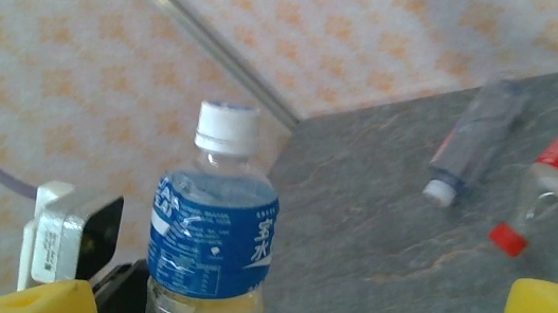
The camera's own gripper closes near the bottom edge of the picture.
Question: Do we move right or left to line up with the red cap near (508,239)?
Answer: right

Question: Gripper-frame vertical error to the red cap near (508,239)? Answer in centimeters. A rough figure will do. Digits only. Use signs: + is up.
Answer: -17

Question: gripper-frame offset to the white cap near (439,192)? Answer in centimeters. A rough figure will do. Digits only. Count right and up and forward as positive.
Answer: (+16, -18, +33)

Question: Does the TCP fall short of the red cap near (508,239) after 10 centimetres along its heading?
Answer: Yes.

